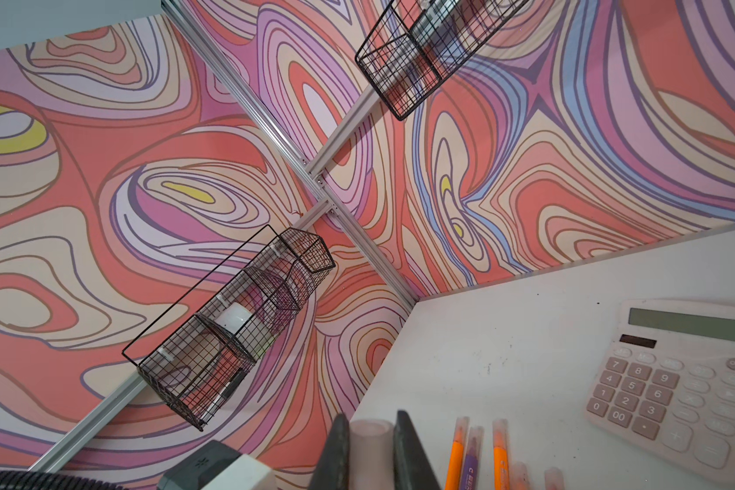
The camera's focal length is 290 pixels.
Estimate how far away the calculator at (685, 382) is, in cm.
26.7
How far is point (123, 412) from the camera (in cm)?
50.7
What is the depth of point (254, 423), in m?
0.611
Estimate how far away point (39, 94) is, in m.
0.542
